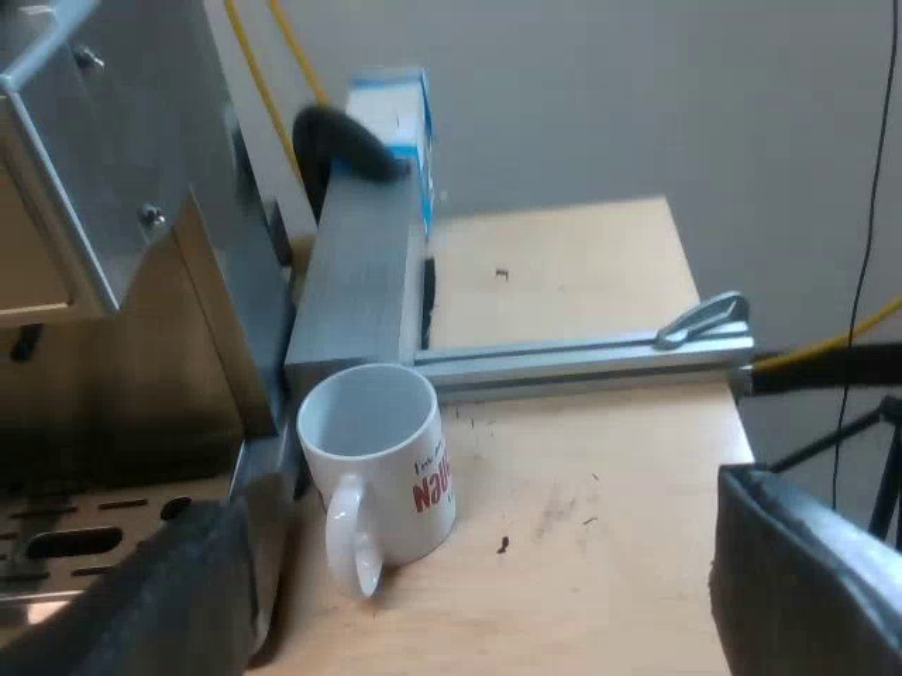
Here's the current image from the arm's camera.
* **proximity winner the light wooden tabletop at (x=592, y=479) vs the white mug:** the white mug
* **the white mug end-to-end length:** 12 cm
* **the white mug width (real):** 8 cm
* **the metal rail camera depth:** 60 cm
